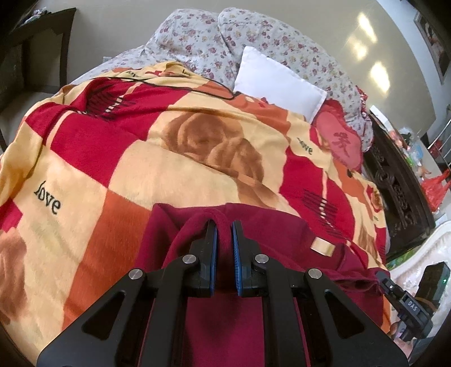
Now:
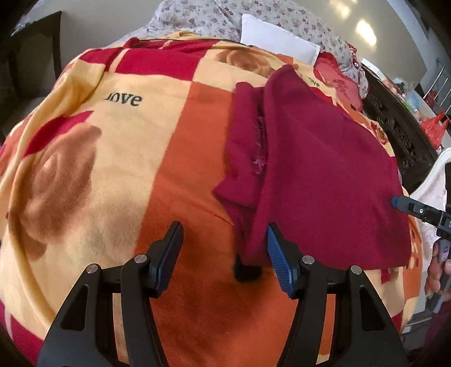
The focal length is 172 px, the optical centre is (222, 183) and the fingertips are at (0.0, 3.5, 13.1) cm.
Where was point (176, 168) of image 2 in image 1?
[80, 300]
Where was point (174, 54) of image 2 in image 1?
[110, 130]
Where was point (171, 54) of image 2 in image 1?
[107, 128]
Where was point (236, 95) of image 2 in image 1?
[151, 221]
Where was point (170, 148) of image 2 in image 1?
[76, 281]
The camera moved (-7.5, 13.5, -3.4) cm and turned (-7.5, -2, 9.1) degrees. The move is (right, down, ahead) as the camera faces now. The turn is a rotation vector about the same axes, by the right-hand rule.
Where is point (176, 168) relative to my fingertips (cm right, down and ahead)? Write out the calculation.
Same point in image 1: (80, 300)
Lens distortion: too large to triangulate
Depth by eye ≈ 14.9 cm
Right of the camera ≈ -4.1 cm
Down from the camera ≈ -1.4 cm
Offset = (right, down, depth) − fingertips = (-4.1, -1.4, 14.9) − (0.0, 3.5, 13.1) = (-4.1, -4.9, 1.8) cm
If I closed now, would that point be between the fingertips? no
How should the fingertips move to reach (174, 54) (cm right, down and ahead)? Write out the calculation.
Same point in image 1: (110, 130)
Lens distortion: too large to triangulate
Depth by eye ≈ 19.5 cm
Right of the camera ≈ -7.0 cm
Down from the camera ≈ -19.0 cm
Offset = (right, down, depth) − fingertips = (-7.0, -19.0, 19.5) − (0.0, 3.5, 13.1) = (-7.0, -22.5, 6.4) cm
If I closed now, would that point be between the fingertips? no
